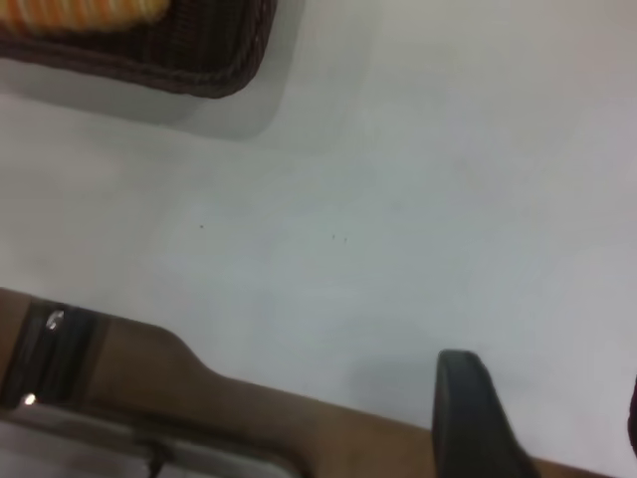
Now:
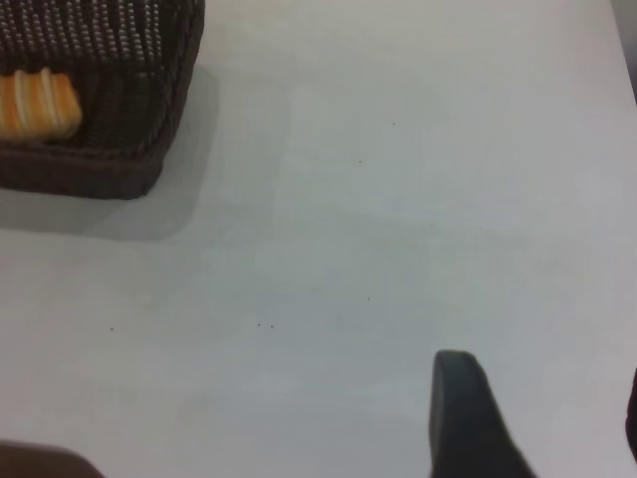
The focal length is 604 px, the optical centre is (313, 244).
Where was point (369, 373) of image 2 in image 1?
[429, 293]
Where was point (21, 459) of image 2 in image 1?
[128, 334]
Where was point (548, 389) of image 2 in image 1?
[597, 326]
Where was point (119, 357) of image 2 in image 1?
[207, 254]
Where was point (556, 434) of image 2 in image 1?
[593, 368]
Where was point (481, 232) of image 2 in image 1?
[568, 157]
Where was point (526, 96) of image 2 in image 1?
out of view
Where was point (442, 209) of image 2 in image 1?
[532, 127]
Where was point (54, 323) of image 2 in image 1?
[150, 216]
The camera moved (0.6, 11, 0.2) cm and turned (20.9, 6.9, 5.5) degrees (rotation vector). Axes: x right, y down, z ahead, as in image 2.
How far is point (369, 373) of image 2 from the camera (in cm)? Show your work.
In image 1: (429, 293)
Lens distortion: small
With the camera's turn undone = (429, 293) rotated by (-20.9, -6.9, -5.5) degrees = (378, 520)
Shift in y = 520 - 373 = 147 px
Pixels from centre = 520 - 244 = 276 px
Depth = (focal length · move down - pixels from centre · move ahead) / shift = (604 · 11 - 276 · 0.2) / 147 = (6644 - 55.2) / 147 = 6588.8 / 147 = 44.8 cm
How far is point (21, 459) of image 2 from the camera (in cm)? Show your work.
In image 1: (128, 334)
Lens distortion: small
With the camera's turn undone = (128, 334) rotated by (-20.9, -6.9, -5.5) degrees = (34, 622)
Shift in y = 622 - 459 = 163 px
Pixels from centre = 622 - 244 = 378 px
Depth = (focal length · move down - pixels from centre · move ahead) / shift = (604 · 11 - 378 · 0.2) / 163 = (6644 - 75.6) / 163 = 6568.4 / 163 = 40.3 cm
